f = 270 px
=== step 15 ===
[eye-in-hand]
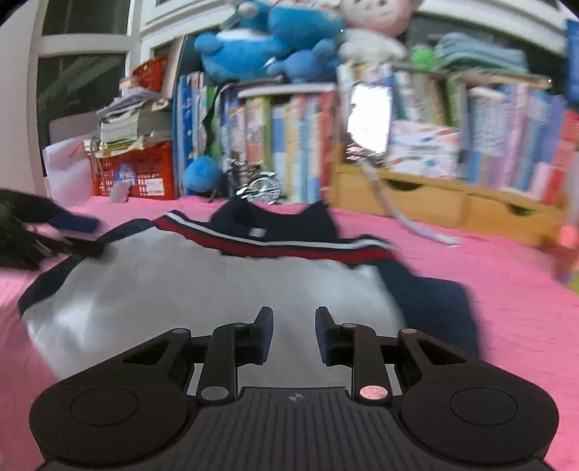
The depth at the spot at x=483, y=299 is 261 mm.
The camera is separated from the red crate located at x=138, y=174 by 579 mm.
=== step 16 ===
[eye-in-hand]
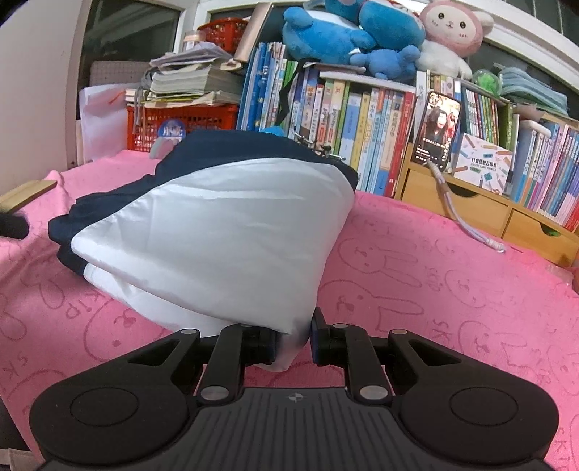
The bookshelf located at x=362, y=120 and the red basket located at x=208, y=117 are 331 mm apart.
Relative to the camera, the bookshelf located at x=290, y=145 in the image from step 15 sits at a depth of 517 mm.
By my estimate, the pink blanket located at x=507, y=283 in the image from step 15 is 284 mm from the camera.
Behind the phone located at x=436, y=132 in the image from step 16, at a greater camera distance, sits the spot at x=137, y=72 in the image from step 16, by 108 mm.
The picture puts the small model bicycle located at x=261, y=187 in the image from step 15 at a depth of 532 mm.
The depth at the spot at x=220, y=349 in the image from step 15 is 76 mm.
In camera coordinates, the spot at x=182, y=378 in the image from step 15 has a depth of 69 mm.
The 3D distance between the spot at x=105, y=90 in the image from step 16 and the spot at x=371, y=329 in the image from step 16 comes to 777 mm.
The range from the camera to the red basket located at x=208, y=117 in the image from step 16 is 526 mm.
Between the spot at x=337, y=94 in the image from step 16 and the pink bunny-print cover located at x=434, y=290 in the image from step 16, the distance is 426 mm.
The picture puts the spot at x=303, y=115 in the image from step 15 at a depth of 475 mm.
